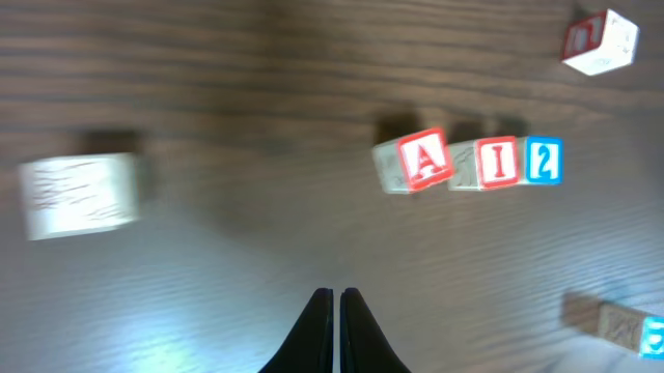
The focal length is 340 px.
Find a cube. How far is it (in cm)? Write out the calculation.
Position in the image: (413, 161)
Edge pixels: (379, 173), (448, 152)
Size in pixels = sqrt((448 - 379)^2 + (173 - 152)^2) = 72 px
True size: about 4.2 cm
Depth = focal length * true size / size in pixels = 340 * 4.2 / 72 = 19.8 cm
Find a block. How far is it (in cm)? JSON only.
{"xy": [603, 36], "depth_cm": 22.8}
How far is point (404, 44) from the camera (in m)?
0.22
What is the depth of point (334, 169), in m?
0.20
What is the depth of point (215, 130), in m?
0.18
